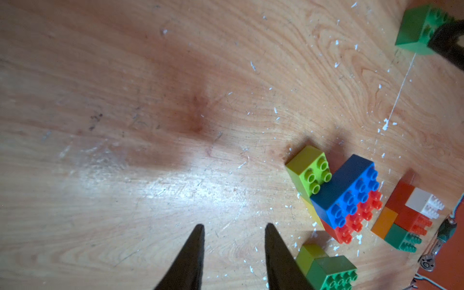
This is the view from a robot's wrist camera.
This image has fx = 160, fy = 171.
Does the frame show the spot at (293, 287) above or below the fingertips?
below
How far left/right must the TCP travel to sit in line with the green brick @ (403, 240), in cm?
right by 26.2
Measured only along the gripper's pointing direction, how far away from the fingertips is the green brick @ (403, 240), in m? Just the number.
0.096
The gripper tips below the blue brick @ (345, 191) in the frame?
yes
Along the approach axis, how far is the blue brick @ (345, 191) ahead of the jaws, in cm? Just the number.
4.9
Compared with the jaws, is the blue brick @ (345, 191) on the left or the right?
right
